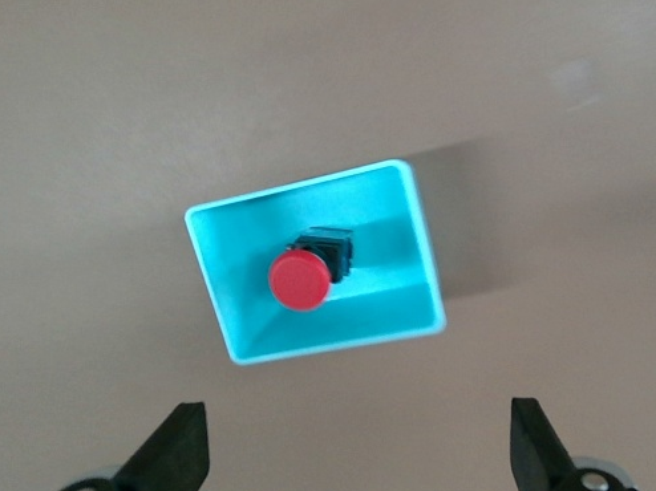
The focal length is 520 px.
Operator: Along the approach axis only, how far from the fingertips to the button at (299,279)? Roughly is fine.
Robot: 14 cm
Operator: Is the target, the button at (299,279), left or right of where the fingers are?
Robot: left
